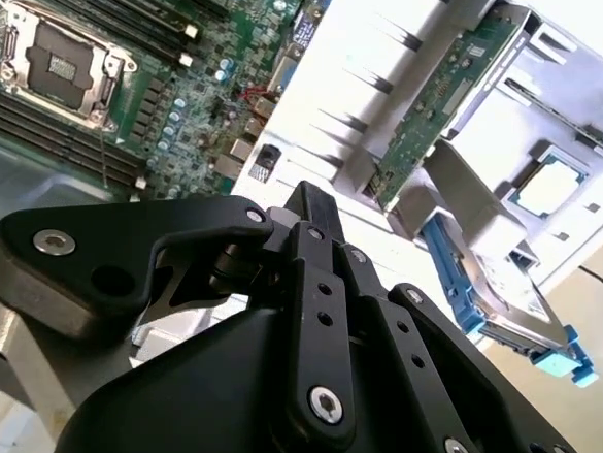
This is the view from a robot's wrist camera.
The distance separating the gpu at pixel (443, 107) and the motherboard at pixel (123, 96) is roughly 24.8 cm.
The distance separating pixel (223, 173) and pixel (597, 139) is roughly 31.4 cm.
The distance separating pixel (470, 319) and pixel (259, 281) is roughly 20.7 cm.
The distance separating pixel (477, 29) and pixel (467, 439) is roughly 29.6 cm.
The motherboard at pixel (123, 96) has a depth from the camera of 32.3 cm.
